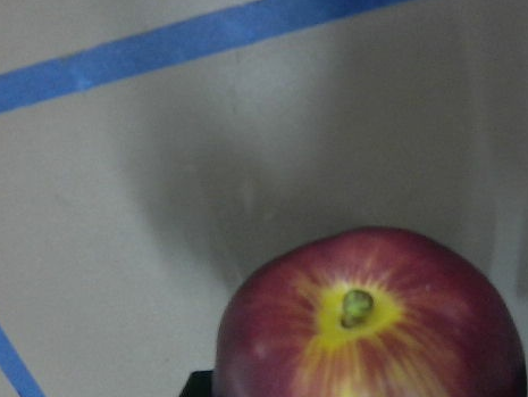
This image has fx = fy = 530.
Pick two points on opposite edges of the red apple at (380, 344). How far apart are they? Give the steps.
True size ≈ 7.7 cm
Edges: (217, 344), (520, 344)
Size in pixels = 520 - 217 = 303 px
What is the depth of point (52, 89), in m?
0.141
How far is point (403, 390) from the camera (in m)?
0.112
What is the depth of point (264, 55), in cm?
13.5
